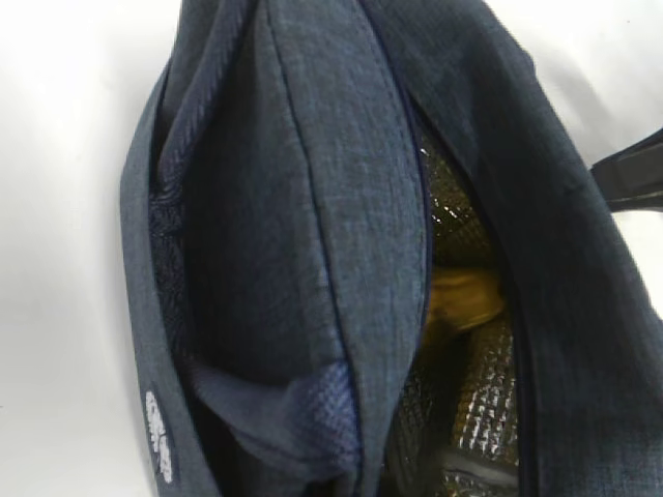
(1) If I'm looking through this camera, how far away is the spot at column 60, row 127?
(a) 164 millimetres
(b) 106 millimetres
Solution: a
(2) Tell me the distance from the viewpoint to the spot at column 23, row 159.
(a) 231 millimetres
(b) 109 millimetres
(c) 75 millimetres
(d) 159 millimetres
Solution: d
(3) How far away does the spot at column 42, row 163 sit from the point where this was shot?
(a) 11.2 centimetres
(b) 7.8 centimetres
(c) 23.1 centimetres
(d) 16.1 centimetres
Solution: d
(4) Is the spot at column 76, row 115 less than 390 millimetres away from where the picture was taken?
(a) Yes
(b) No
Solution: a
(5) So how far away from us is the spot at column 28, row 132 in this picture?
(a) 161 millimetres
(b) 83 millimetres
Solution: a
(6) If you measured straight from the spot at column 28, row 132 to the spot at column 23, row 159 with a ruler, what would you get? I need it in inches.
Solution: 0.4 inches
